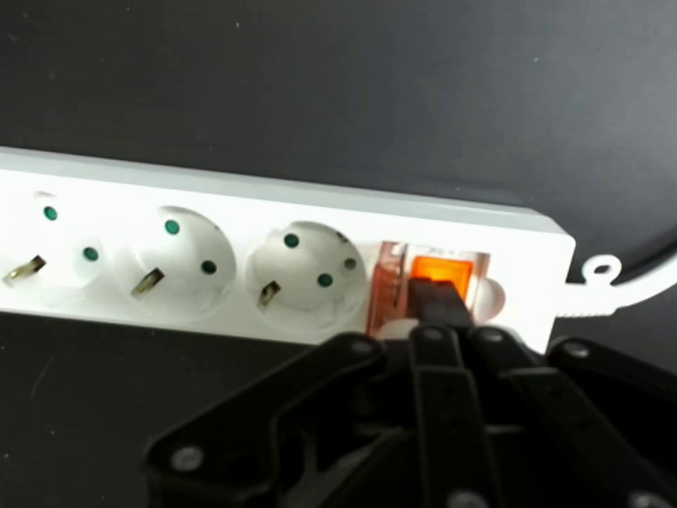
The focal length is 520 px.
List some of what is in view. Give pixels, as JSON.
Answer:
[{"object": "extension cord", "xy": [527, 264]}, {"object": "white cable", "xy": [669, 279]}]

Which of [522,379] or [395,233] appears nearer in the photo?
[522,379]

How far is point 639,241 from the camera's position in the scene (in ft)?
0.67

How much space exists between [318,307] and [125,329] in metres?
0.09

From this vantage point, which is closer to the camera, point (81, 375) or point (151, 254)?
point (151, 254)

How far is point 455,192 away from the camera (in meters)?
0.20

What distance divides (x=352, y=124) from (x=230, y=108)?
4.5cm

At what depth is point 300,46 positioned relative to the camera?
0.18 metres

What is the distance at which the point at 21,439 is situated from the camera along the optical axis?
237 millimetres

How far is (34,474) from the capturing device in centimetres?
24.3

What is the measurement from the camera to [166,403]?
231 mm

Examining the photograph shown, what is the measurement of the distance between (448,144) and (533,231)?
4.8 centimetres

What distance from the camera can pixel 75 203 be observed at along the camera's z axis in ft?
0.57

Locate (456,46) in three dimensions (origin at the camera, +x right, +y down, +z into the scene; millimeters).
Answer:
(42, -73, 183)

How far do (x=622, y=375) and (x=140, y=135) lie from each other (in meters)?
0.17

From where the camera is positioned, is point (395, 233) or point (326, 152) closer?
point (395, 233)

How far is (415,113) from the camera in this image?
0.623 feet

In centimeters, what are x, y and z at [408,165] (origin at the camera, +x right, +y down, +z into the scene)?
(2.7, -3.4, 19.6)
